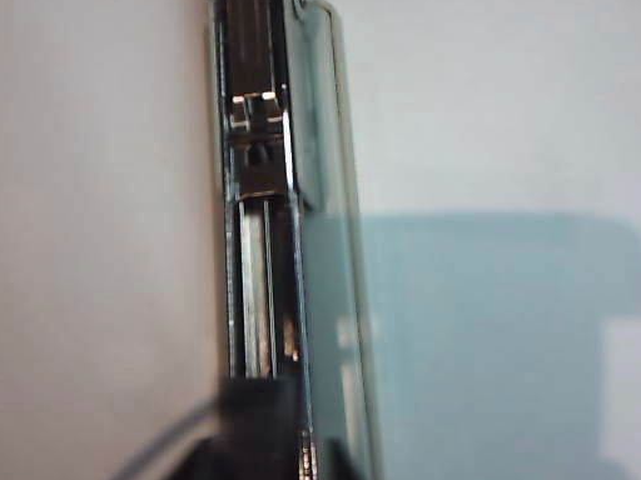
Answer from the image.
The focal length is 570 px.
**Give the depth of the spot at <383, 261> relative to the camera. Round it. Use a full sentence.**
In this image, the depth of the spot at <383, 261> is roughly 14 cm.

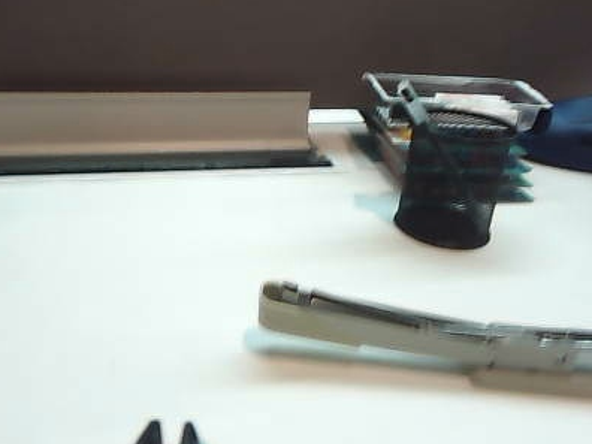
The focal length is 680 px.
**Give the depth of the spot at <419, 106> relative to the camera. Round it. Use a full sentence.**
In this image, the depth of the spot at <419, 106> is roughly 58 cm.

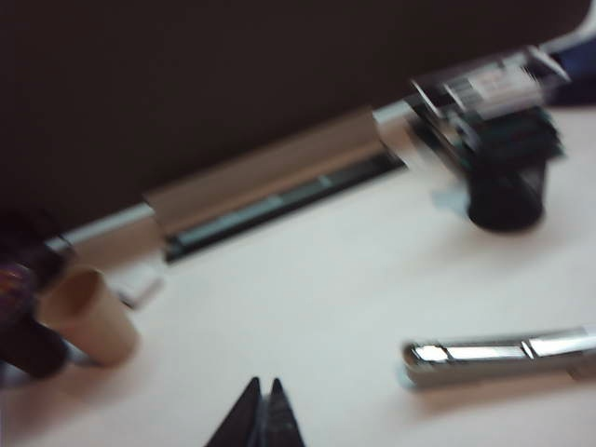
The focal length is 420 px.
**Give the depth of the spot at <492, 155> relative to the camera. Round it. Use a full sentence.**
In this image, the depth of the spot at <492, 155> is roughly 43 cm.

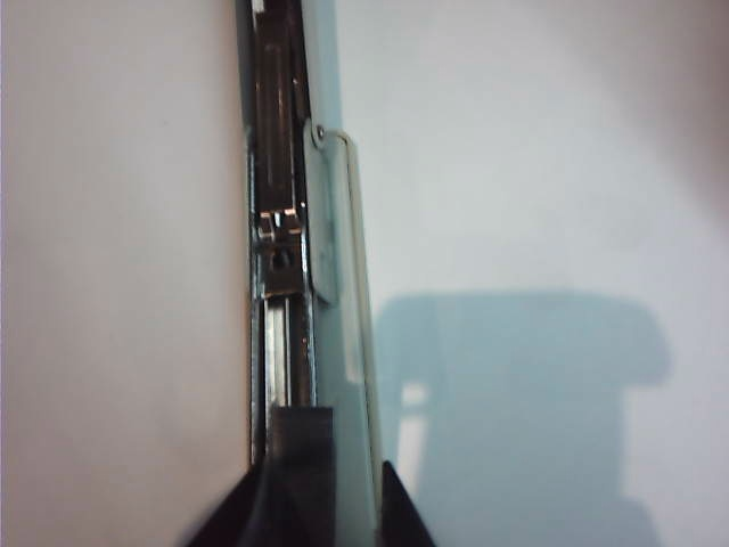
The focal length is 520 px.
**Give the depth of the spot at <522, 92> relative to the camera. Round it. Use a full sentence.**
In this image, the depth of the spot at <522, 92> is roughly 17 cm.

